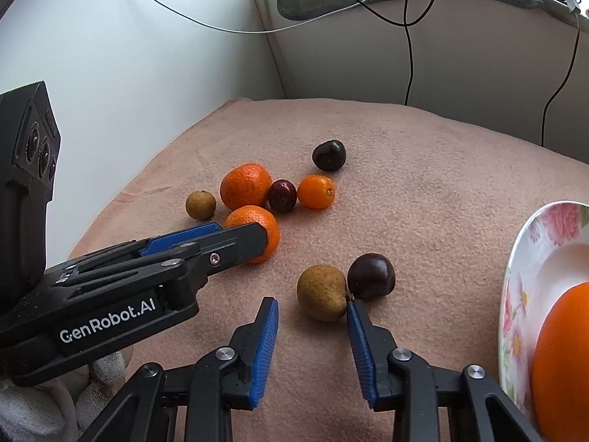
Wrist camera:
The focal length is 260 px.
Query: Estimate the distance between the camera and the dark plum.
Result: 12.5 centimeters
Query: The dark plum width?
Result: 2.6 centimeters
